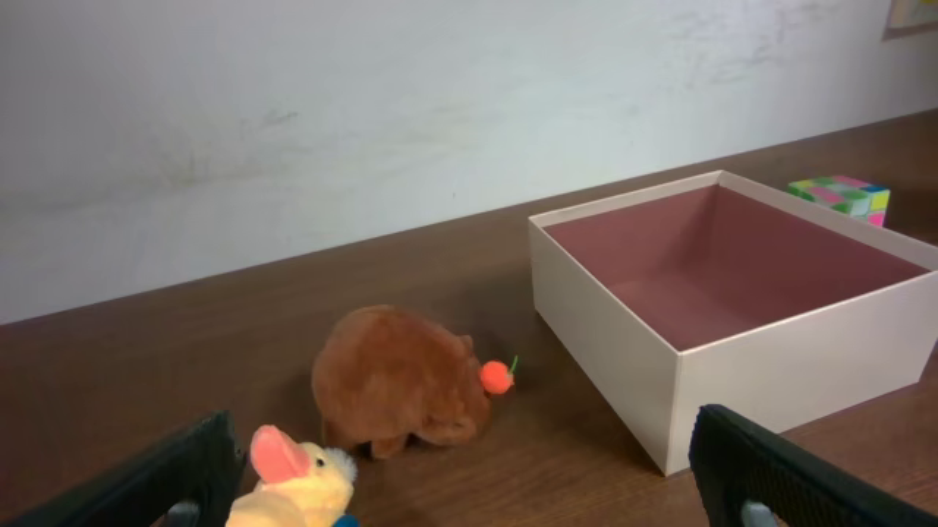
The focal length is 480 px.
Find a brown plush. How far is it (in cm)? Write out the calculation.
Pixel: (396, 368)
Edges: (313, 394), (477, 363)
Apparent span = √((477 − 313)² + (394 − 363)²) = 167 px
Physical span ≈ 10.4 cm
Depth = focal length × physical span / apparent span = 480 × 10.4 / 167 = 29.9 cm
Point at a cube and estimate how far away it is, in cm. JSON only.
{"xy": [842, 192], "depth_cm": 44.2}
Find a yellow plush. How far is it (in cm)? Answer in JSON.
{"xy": [301, 495], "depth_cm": 24.1}
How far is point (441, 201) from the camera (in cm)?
62.7
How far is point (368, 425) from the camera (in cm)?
29.1
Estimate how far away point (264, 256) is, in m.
0.594
